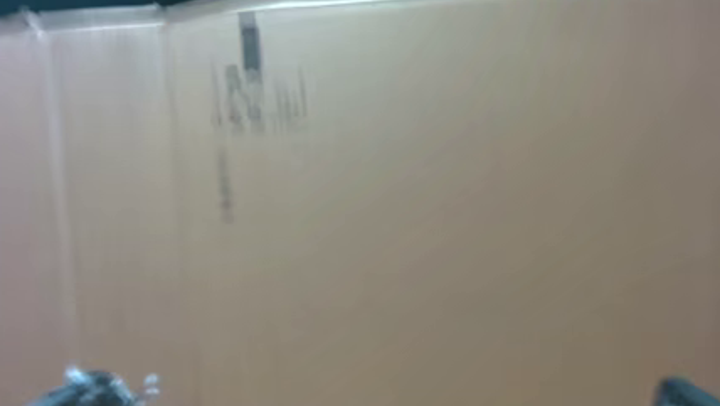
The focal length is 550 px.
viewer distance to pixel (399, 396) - 62.6 cm
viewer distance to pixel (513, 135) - 62.2 cm
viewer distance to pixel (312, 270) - 63.0 cm
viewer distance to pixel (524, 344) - 61.9 cm
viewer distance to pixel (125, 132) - 64.0 cm
